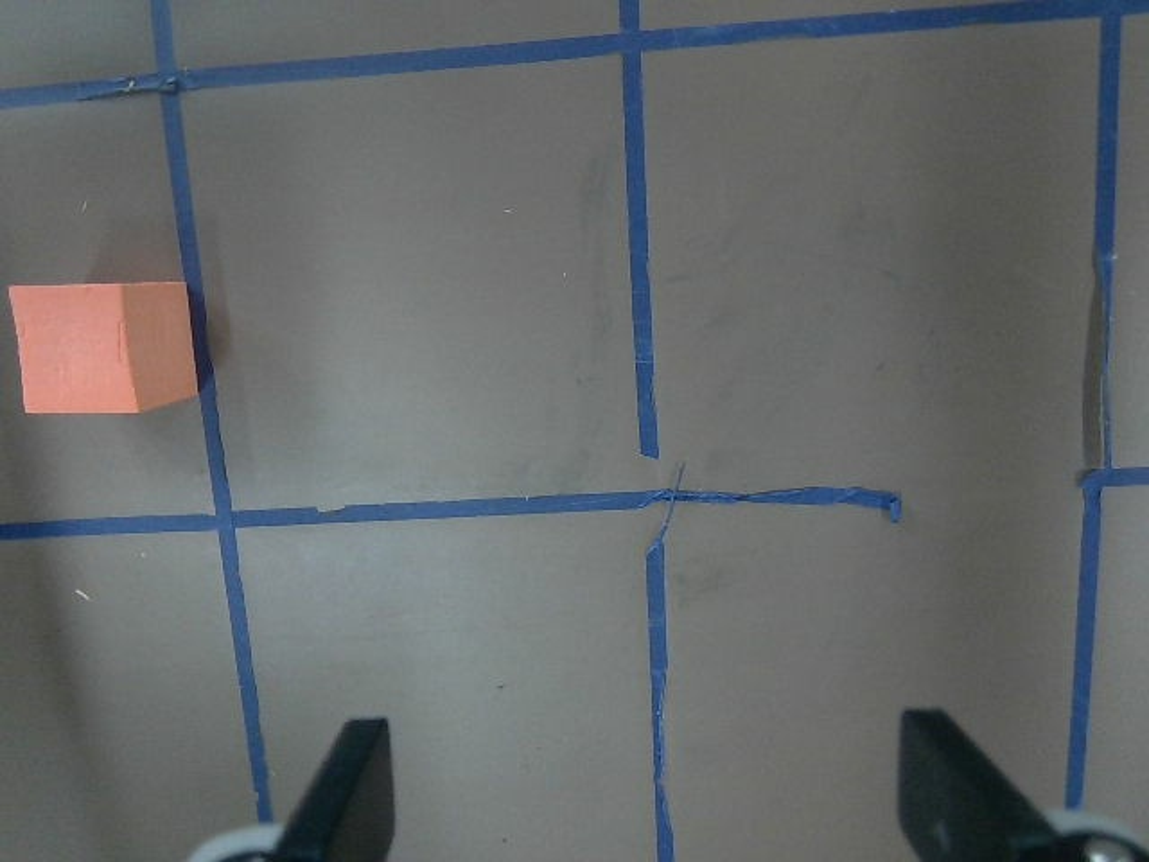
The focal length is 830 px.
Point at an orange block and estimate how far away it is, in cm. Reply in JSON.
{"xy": [105, 349], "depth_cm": 40.0}
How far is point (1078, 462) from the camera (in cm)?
44.4
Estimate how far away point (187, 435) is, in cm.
46.9
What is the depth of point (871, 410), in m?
0.45
